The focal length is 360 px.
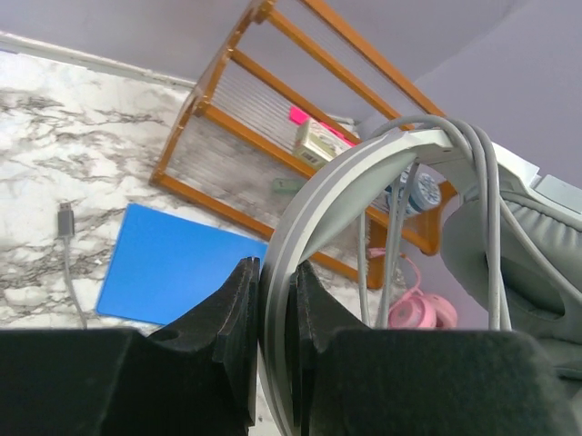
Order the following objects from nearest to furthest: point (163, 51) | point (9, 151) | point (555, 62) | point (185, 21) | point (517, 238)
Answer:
point (517, 238), point (9, 151), point (185, 21), point (163, 51), point (555, 62)

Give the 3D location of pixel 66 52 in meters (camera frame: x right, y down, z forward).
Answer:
(-0.346, -0.259, 0.536)

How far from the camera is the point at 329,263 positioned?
0.687 metres

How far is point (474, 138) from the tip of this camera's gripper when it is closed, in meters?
0.100

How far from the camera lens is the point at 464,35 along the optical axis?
0.725m

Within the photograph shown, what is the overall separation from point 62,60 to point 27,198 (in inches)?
9.15

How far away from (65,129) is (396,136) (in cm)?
51.1

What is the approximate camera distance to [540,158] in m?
0.659

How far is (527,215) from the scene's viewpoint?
0.163m

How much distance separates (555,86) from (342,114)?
40.6cm

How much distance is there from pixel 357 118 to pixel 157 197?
521 mm

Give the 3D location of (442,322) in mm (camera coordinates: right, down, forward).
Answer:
(309, 208, 738)

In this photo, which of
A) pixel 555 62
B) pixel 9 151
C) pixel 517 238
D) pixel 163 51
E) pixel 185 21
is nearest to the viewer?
pixel 517 238

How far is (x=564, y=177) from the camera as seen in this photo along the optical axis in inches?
24.84

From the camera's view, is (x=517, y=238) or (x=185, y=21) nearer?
(x=517, y=238)

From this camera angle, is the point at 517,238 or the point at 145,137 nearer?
the point at 517,238

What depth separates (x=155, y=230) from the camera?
1.698ft

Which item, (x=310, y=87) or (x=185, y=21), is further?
(x=310, y=87)

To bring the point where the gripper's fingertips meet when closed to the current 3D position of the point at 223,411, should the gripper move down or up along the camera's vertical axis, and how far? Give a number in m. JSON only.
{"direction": "down", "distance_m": 0.017}

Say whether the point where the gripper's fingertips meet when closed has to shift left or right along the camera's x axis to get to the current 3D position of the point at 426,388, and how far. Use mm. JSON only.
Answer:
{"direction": "right", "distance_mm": 18}

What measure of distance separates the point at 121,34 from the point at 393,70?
413 mm

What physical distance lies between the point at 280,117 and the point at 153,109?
0.220 metres

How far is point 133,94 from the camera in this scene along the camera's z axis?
579 mm

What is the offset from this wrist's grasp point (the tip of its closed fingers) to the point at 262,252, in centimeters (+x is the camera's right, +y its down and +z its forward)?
(-4.7, 3.1, 45.1)

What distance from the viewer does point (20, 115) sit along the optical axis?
465 mm

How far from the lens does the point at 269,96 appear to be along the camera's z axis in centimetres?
55.4

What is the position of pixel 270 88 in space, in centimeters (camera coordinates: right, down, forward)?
(-3.7, -21.0, 55.7)
